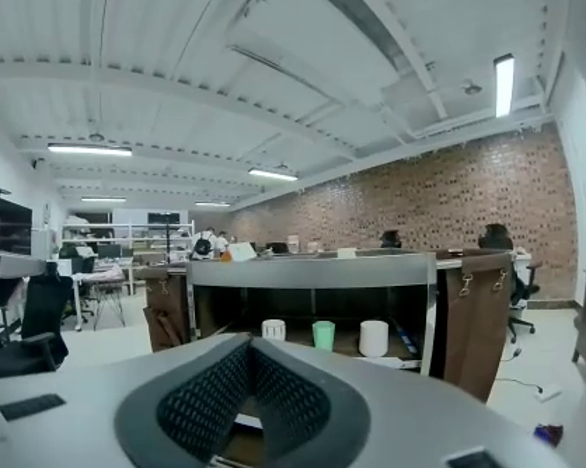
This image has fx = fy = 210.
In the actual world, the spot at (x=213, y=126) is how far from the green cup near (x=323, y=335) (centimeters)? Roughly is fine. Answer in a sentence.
The Euclidean distance from the spot at (x=213, y=126) to the green cup near (x=323, y=335) measures 308 centimeters.
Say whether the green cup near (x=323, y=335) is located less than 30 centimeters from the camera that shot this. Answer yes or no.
no
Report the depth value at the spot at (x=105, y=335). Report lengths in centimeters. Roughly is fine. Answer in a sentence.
Measured from the camera, the spot at (x=105, y=335) is 185 centimeters away.
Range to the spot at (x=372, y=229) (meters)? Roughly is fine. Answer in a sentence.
The spot at (x=372, y=229) lies at roughly 3.85 meters from the camera.
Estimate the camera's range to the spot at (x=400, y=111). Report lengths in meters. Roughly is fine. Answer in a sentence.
The spot at (x=400, y=111) sits 2.57 meters from the camera.
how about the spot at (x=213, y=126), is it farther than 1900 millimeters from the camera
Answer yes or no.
yes
